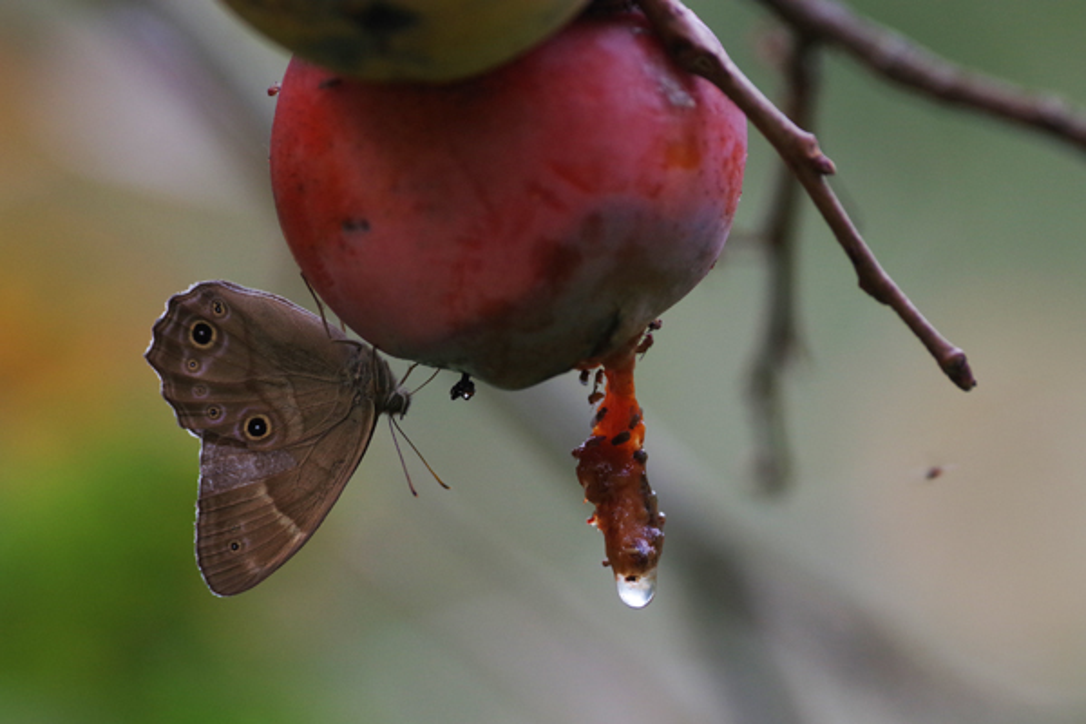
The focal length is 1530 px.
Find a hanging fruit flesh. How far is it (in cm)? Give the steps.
Pixel: (623, 484)
Endpoints: (610, 355), (636, 607)
Size in pixels = √((636 − 610)² + (607 − 355)²) = 253 px
True size ≈ 2.7 cm
Depth = focal length × true size ÷ size in pixels = 1530 × 2.7 ÷ 253 = 16.3 cm
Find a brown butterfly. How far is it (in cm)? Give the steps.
Pixel: (265, 422)
Endpoints: (257, 292), (272, 571)
Size in pixels = √((272 − 257)² + (571 − 292)²) = 279 px
True size ≈ 3.7 cm
Depth = focal length × true size ÷ size in pixels = 1530 × 3.7 ÷ 279 = 20.3 cm
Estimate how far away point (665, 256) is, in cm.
15.1
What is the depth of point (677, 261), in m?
0.15
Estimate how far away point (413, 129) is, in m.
0.14
